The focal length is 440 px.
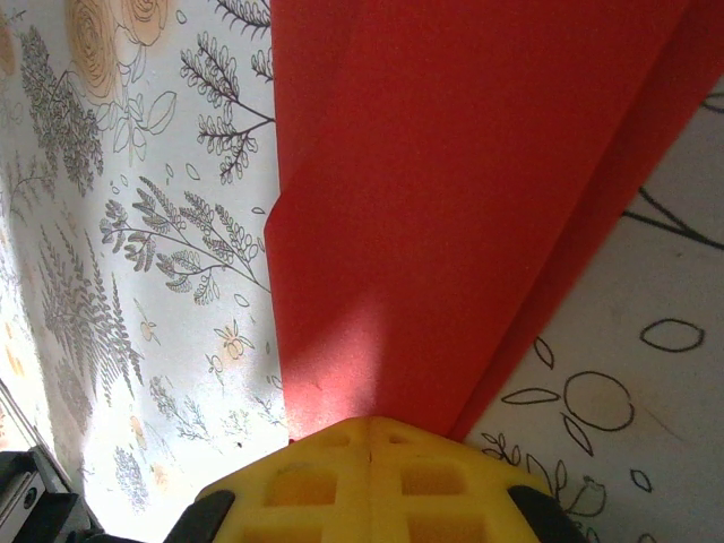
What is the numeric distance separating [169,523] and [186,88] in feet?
0.67

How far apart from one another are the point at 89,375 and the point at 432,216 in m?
0.25

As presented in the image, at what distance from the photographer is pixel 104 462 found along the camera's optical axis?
0.27 metres

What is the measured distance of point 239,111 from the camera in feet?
0.32

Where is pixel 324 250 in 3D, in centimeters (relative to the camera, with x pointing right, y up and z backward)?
(-0.8, 0.4, -8.9)

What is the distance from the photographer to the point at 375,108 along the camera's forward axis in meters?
0.07

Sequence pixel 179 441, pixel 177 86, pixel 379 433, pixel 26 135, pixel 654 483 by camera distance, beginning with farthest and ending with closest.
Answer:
pixel 26 135
pixel 179 441
pixel 177 86
pixel 379 433
pixel 654 483

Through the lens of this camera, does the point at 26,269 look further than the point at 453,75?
Yes

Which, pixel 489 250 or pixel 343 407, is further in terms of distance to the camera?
pixel 343 407

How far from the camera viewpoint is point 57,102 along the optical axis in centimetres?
17.6

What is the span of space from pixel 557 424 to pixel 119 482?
28.1 centimetres

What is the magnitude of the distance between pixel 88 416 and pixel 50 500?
0.486ft

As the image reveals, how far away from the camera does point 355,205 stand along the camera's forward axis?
0.264ft

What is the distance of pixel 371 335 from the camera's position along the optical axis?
86 mm

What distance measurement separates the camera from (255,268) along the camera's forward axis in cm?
11.0

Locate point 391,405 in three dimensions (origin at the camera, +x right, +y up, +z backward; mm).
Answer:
(5, -26, -87)

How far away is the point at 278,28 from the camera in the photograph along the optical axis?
83 mm
